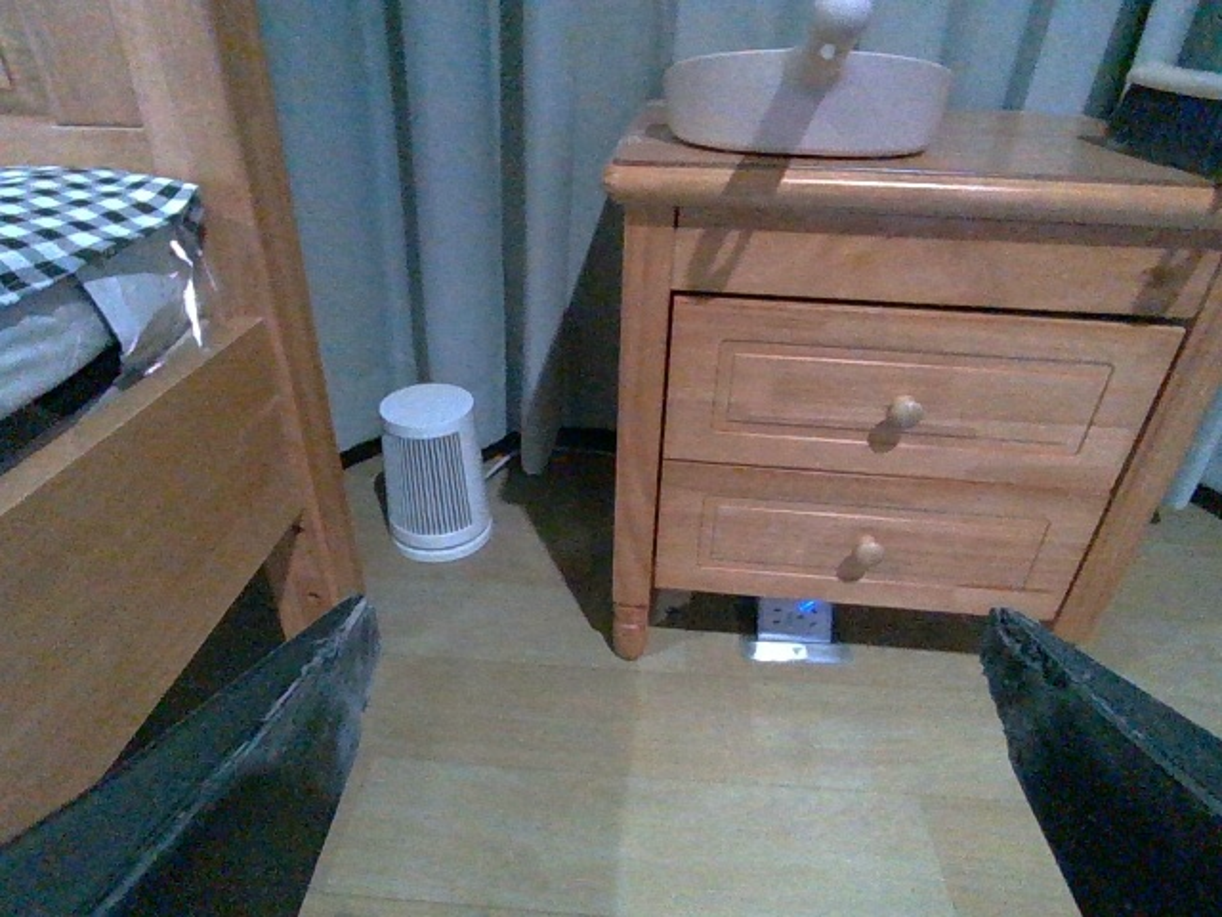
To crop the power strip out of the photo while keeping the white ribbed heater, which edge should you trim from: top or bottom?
bottom
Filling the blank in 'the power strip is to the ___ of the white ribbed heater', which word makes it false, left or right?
left
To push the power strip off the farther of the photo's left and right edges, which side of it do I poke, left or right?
right
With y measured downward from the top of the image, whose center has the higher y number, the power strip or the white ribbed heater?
the power strip
